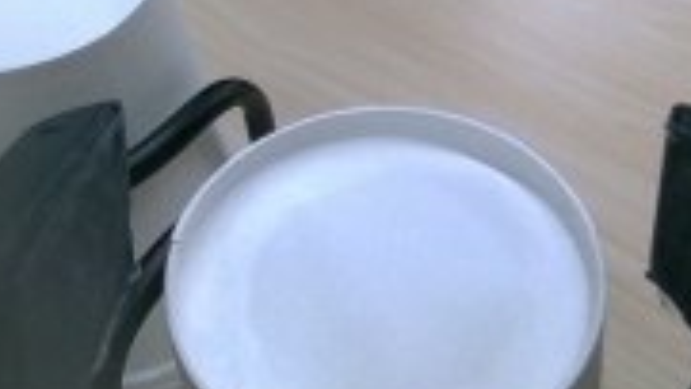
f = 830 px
Operator: Judging by depth only, is pixel x=448, y=352 nearer to the viewer than pixel x=322, y=36? (yes/no)
Robot: Yes.
Operator: From this vantage point, how far off is pixel x=211, y=360? Round it.
Robot: Roughly 11 cm.
Operator: I'd like the distance from the camera to pixel x=334, y=265. Round it.
Robot: Roughly 12 cm.
Operator: Could you tell me how far apart pixel x=253, y=59 and pixel x=162, y=287 really are? Round it.
Robot: Roughly 26 cm.
Operator: How much further from the camera does pixel x=253, y=59 appear to be than pixel x=162, y=287? Round it.
Robot: Roughly 24 cm.
Operator: Could you estimate how far pixel x=211, y=24 is from the camera? Round it.
Robot: Roughly 39 cm.
